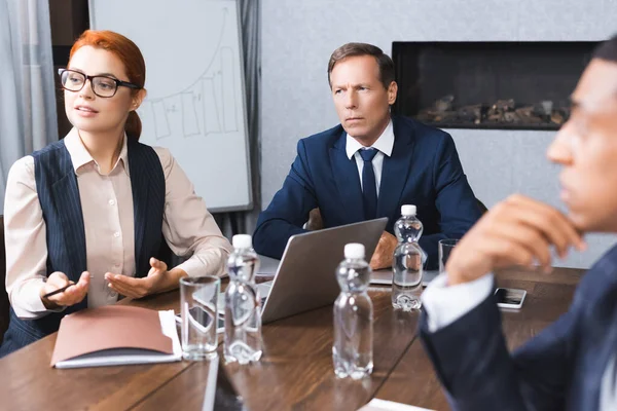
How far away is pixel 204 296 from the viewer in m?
1.32

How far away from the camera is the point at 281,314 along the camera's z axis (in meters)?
1.53

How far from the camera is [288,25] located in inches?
162

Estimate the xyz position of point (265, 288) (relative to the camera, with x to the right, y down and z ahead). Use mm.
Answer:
(-90, 174, 1709)

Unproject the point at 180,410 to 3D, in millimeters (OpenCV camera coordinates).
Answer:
(-172, 276, 1095)

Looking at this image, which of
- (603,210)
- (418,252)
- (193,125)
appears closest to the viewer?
(603,210)

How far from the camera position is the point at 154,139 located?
3.72 m

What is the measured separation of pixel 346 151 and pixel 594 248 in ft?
6.15

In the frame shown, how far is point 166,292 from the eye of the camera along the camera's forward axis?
172 cm

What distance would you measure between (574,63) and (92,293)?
2.85 meters

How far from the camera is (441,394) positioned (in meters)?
1.17

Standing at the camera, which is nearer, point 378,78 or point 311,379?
point 311,379

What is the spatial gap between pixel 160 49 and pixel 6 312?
2.07m

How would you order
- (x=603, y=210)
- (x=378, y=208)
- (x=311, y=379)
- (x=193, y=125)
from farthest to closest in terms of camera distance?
(x=193, y=125), (x=378, y=208), (x=311, y=379), (x=603, y=210)

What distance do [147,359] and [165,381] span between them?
9 cm

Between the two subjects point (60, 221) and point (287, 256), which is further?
point (60, 221)

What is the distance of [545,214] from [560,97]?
11.1ft

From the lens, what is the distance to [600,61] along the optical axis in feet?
2.50

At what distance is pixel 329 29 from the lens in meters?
4.07

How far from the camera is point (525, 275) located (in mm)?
1899

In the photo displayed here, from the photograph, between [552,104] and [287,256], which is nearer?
[287,256]

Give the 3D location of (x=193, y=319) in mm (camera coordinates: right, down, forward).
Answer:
(-186, 184, 1317)

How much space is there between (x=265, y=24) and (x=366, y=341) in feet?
10.3
